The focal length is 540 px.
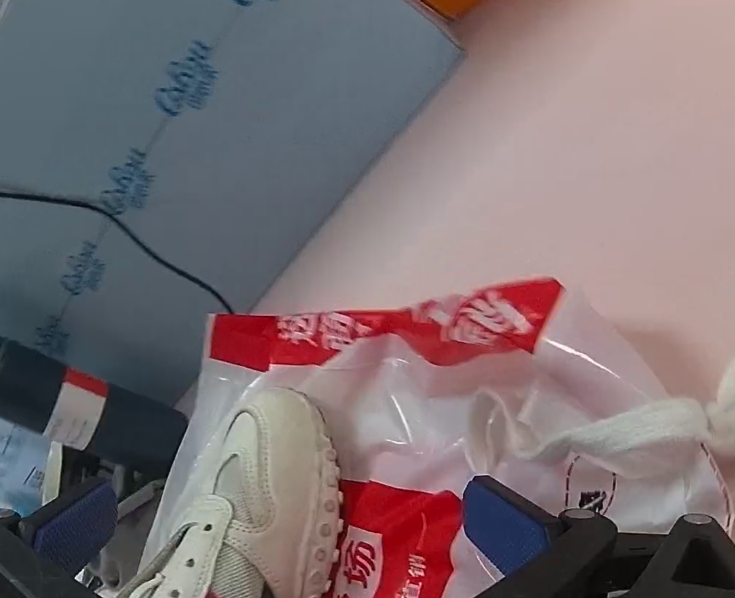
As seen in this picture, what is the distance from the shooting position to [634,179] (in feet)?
0.64

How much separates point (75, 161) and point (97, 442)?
0.23 meters

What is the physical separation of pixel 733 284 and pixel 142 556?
1.462ft

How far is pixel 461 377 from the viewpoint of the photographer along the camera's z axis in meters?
0.20

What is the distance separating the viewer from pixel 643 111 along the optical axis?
0.20m

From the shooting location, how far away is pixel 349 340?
0.26 meters

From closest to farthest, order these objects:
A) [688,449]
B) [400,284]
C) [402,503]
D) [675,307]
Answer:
1. [688,449]
2. [675,307]
3. [402,503]
4. [400,284]

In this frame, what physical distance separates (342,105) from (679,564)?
0.35 meters

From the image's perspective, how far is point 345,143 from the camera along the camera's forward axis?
38.5 centimetres

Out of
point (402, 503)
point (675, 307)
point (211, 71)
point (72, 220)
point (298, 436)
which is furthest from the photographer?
point (72, 220)

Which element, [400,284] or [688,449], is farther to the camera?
[400,284]

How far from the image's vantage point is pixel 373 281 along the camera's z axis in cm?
31.5

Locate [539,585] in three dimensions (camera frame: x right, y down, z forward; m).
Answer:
(0.026, 0.040, 0.067)

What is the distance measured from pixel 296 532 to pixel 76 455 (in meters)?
0.35

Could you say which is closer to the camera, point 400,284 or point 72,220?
point 400,284

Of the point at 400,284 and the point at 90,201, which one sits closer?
the point at 400,284

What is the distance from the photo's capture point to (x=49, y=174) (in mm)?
344

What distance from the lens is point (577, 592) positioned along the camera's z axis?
0.07m

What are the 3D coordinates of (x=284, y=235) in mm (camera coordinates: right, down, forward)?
(-64, -50, 422)

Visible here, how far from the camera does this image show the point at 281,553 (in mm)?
207

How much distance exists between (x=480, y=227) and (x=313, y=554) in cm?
16.8

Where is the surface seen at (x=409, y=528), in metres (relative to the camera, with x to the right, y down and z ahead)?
(0.018, 0.088, 0.199)

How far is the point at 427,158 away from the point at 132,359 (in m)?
0.32
